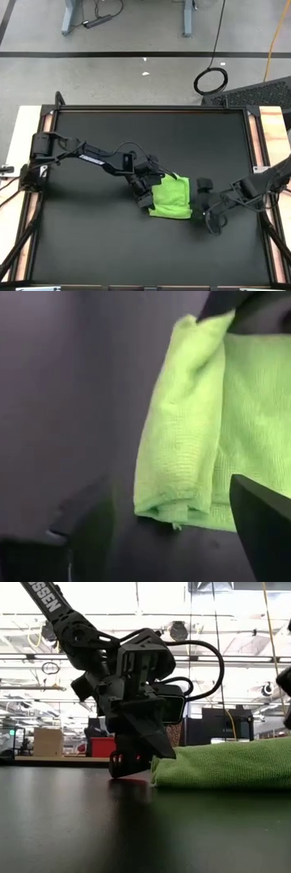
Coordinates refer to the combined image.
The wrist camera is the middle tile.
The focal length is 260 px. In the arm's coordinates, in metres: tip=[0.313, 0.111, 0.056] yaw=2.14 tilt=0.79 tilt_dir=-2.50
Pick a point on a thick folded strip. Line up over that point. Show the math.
Thick folded strip: at (183, 436)
Going straight down, the gripper lands at: (176, 496)
Gap right in the image ≈ 0.005 m
Gap up in the image ≈ 0.032 m
Image right, in the arm's axes = (cos(yaw), sin(yaw)) = (cos(2.14), sin(2.14)) = (-0.539, 0.842)
Image up, in the arm's axes = (-sin(yaw), cos(yaw)) = (-0.842, -0.539)
Move = gap right · image right + gap up · image up = 0.005 · (-0.539, 0.842) + 0.032 · (-0.842, -0.539) = (-0.030, -0.013) m
New position = tip + move = (0.313, 0.111) + (-0.030, -0.013) = (0.283, 0.098) m
Length of the move = √((-0.030)² + (-0.013)²) = 0.033 m
Already lined up (within 0.02 m)? 0.033 ≥ 0.02, so no
